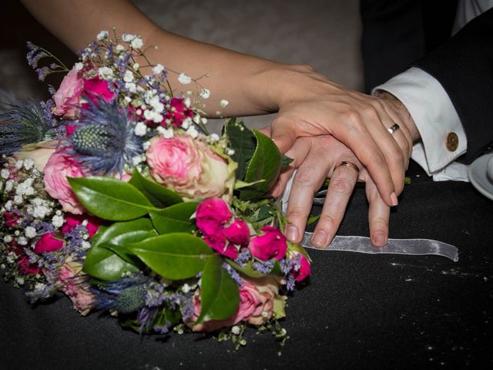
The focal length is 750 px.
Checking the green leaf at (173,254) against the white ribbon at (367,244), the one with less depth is the green leaf.
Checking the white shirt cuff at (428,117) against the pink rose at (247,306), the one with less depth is the pink rose.
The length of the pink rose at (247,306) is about 2.7 inches.
